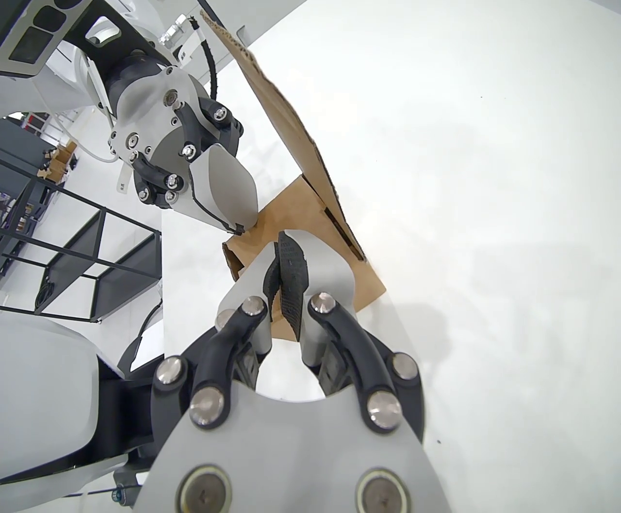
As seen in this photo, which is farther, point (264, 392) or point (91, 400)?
point (91, 400)

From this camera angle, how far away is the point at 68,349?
0.968 ft

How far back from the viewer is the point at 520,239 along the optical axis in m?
0.155

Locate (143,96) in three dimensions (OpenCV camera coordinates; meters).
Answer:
(-0.107, -0.104, 0.152)

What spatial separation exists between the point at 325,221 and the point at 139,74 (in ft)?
0.550

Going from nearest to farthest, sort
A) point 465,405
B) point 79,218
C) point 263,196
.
point 465,405
point 263,196
point 79,218

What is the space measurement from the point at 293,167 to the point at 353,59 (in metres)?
0.180

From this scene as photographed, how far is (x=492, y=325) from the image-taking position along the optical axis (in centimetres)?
14.7

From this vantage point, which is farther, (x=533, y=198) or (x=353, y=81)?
(x=353, y=81)

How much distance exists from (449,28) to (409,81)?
9.0 centimetres

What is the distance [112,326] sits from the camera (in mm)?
1473

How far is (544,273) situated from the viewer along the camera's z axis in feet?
0.466

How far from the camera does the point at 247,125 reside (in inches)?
14.11

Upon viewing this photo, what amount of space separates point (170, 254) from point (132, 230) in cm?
187.7

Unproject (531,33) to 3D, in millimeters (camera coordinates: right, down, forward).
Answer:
(230, -214, 194)

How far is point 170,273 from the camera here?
0.328m

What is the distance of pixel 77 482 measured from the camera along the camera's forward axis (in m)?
0.284

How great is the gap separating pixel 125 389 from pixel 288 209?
698mm

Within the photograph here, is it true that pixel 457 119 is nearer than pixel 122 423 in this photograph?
Yes

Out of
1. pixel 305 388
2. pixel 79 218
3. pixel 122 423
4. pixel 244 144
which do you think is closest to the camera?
pixel 305 388

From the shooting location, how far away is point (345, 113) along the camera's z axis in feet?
0.899

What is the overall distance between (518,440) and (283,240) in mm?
183

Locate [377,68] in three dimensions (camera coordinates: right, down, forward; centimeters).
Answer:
(9.5, -22.2, 27.5)
